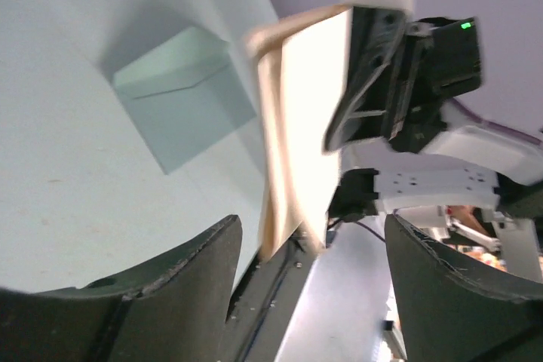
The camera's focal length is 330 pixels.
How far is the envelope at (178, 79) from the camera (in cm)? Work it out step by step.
Actual size ~ 14.3 cm
Edge pixels: (158, 46), (216, 141)
Apparent size = sqrt((216 - 158)**2 + (141 - 46)**2) = 111 px
Depth = focal length * actual size / apparent size = 330 * 14.3 / 111 = 42.5 cm
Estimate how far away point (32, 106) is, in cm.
28.7
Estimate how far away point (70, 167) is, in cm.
30.5
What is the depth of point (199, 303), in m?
0.096
